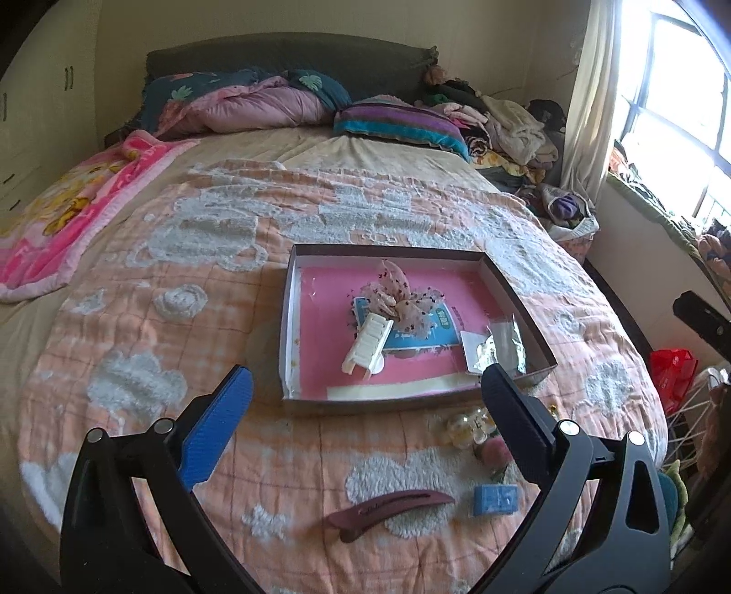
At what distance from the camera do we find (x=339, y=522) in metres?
0.162

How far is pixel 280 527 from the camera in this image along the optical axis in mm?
160

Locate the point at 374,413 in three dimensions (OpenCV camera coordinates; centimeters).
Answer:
(0.9, 11.6, 24.9)

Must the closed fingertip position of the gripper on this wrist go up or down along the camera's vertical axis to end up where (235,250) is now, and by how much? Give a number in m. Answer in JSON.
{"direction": "up", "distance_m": 0.098}

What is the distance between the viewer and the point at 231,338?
0.285 m

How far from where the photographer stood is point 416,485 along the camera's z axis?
0.207 meters

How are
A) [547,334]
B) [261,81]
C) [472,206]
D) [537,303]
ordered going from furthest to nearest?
[261,81], [472,206], [537,303], [547,334]

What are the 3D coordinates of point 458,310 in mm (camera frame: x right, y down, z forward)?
(128, 25, 369)

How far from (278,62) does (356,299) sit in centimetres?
195.6

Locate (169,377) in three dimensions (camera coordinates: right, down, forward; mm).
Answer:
(-204, 90, 232)

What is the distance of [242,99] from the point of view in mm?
931

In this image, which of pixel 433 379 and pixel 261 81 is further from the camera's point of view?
pixel 261 81

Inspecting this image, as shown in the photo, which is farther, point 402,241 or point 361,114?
point 361,114

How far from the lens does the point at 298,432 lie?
0.224 m

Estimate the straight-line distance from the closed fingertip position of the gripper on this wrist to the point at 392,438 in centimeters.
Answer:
14.7

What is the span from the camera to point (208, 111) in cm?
87.4

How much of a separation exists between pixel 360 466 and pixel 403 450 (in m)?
0.043

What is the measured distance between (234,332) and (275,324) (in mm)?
49

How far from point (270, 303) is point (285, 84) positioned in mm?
1214

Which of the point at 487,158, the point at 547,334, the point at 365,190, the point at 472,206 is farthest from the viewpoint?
the point at 487,158

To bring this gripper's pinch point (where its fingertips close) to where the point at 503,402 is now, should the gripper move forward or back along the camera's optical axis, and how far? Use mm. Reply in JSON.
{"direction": "back", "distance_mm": 44}

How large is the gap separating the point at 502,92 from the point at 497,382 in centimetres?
259.1

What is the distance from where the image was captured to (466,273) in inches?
17.23

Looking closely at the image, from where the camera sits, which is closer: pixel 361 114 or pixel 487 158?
pixel 361 114

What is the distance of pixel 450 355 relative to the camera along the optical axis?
0.312 metres

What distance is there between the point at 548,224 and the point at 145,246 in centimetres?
168.5

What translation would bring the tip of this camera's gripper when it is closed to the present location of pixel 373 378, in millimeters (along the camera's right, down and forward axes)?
(9, 54, 147)
